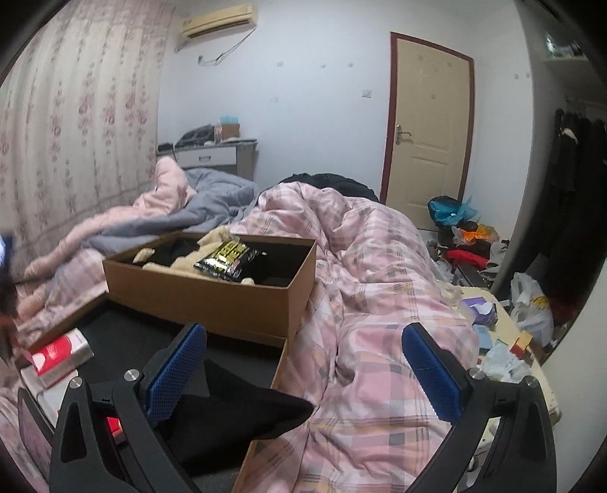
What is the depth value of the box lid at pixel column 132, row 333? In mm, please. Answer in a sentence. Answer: The box lid at pixel column 132, row 333 appears at a camera distance of 246 mm.
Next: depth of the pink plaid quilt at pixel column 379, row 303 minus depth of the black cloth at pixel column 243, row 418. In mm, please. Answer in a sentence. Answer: The extra depth of the pink plaid quilt at pixel column 379, row 303 over the black cloth at pixel column 243, row 418 is 278 mm.
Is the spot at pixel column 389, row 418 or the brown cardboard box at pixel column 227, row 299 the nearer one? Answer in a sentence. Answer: In the depth comparison of the spot at pixel column 389, row 418 and the brown cardboard box at pixel column 227, row 299, the closer one is the spot at pixel column 389, row 418.
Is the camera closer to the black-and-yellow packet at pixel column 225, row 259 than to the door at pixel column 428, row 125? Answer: Yes
